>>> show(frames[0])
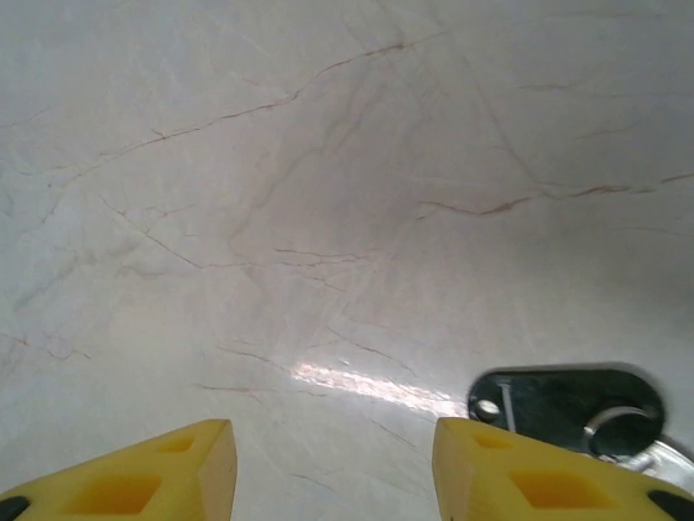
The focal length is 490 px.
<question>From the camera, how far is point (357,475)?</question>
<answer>0.167 m</answer>
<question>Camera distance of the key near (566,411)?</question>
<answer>0.132 m</answer>
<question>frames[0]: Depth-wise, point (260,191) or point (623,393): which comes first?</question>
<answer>Point (623,393)</answer>
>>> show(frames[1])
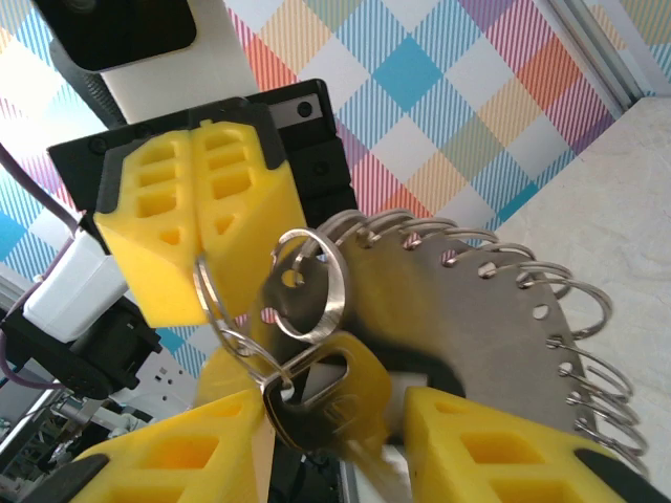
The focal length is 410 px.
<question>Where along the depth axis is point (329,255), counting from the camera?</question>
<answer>0.097 m</answer>
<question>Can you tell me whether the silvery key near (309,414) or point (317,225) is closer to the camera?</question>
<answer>The silvery key near (309,414)</answer>
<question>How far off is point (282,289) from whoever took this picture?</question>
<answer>0.097 m</answer>
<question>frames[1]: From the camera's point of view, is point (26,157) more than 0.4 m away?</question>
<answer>Yes</answer>
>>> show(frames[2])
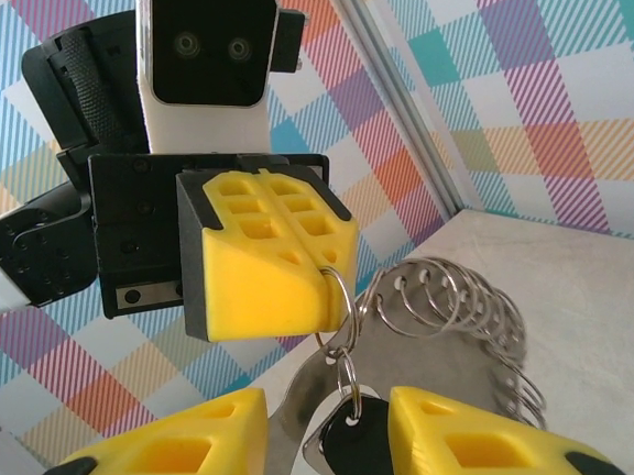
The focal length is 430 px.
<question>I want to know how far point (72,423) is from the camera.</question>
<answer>0.737 m</answer>
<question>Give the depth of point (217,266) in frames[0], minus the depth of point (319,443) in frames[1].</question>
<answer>0.083 m</answer>
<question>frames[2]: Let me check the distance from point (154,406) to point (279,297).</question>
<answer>0.787 m</answer>
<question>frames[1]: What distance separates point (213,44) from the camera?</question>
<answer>0.139 m</answer>
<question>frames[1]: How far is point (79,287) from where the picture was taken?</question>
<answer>0.339 m</answer>
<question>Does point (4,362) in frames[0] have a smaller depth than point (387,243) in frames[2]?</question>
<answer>Yes</answer>
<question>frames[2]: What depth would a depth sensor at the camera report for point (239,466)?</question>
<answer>0.068 m</answer>
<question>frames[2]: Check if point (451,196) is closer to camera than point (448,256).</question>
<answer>No</answer>
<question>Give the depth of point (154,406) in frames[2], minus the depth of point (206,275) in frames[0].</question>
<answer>0.604 m</answer>
